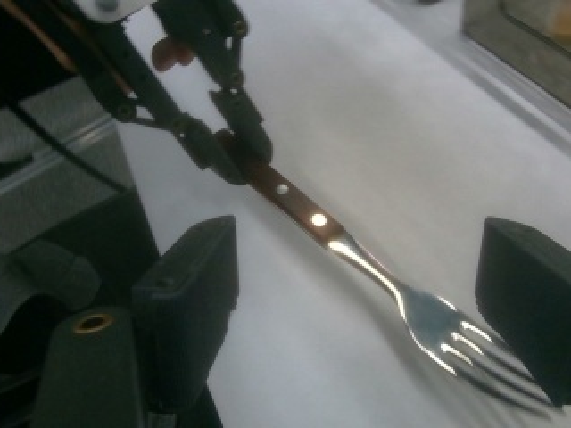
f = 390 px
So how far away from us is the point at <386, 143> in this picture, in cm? 23.1cm
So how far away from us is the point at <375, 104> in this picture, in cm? 24.8cm
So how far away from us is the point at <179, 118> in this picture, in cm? 18.1cm
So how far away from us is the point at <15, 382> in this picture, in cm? 25.1cm
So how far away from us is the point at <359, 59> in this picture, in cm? 27.2cm
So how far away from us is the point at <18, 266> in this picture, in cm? 31.2cm
